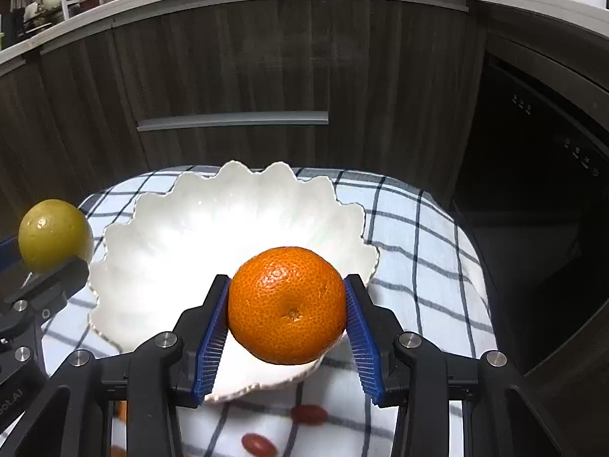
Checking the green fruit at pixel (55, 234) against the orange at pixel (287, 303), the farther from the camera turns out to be the green fruit.
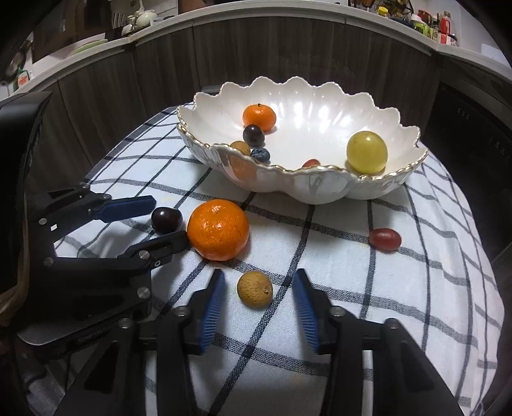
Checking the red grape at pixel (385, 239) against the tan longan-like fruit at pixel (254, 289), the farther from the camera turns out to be the red grape.
